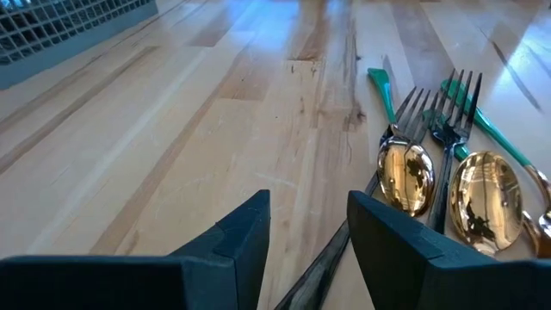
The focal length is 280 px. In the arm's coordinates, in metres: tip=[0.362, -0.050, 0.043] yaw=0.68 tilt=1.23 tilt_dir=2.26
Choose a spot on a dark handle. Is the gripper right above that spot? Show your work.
Dark handle: pixel (320, 262)
Spot straight below the gripper: (299, 264)
Offset right in the image ≈ 0.010 m
Offset up in the image ≈ 0.002 m
Image right, in the arm's axes = (cos(yaw), sin(yaw)) = (cos(0.68), sin(0.68)) = (0.778, 0.629)
Image up, in the arm's axes = (-sin(yaw), cos(yaw)) = (-0.629, 0.778)
Move = offset right × image right + offset up × image up = 0.010 × (0.778, 0.629) + 0.002 × (-0.629, 0.778) = (0.007, 0.008) m
Goal = tip + move = (0.362, -0.050) + (0.007, 0.008) = (0.369, -0.042) m
Distance to move = √(0.007² + 0.008²) = 0.011 m
Lined up (within 0.02 m)? 0.011 < 0.02, so yes
